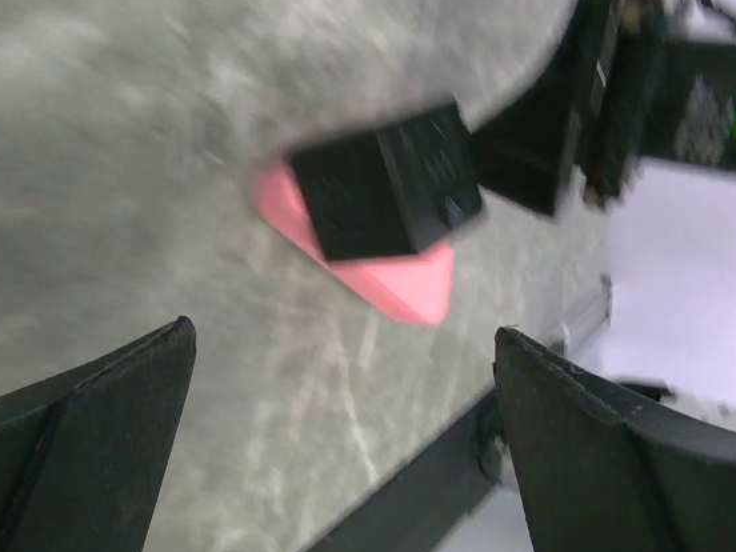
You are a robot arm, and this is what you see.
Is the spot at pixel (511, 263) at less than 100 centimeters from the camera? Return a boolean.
true

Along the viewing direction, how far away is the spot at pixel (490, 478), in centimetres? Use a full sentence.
Relative to the camera, the spot at pixel (490, 478) sits at a depth of 52.2 centimeters.

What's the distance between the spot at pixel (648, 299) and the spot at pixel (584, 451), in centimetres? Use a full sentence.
The distance separating the spot at pixel (648, 299) and the spot at pixel (584, 451) is roughly 74.1 centimeters.

